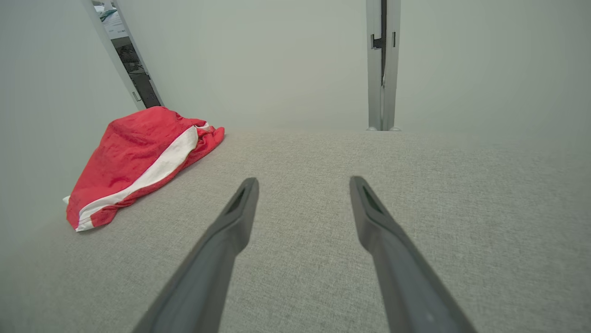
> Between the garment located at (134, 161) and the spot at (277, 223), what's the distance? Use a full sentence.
The garment located at (134, 161) and the spot at (277, 223) are 29.2 cm apart.
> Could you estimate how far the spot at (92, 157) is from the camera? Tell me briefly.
The spot at (92, 157) is at a depth of 39.9 cm.
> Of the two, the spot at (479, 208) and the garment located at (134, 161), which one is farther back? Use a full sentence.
Between the spot at (479, 208) and the garment located at (134, 161), the more distant from the lens is the garment located at (134, 161).
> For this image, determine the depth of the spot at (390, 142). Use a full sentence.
The distance between the lens and the spot at (390, 142) is 37.3 cm.
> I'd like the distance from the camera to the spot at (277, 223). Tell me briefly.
The spot at (277, 223) is at a depth of 25.7 cm.
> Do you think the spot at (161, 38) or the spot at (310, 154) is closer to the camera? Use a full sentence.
Comparing the spot at (161, 38) with the spot at (310, 154), the nearer to the camera is the spot at (310, 154).
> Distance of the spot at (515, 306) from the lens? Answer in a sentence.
The camera's distance to the spot at (515, 306) comes out to 15.1 cm.
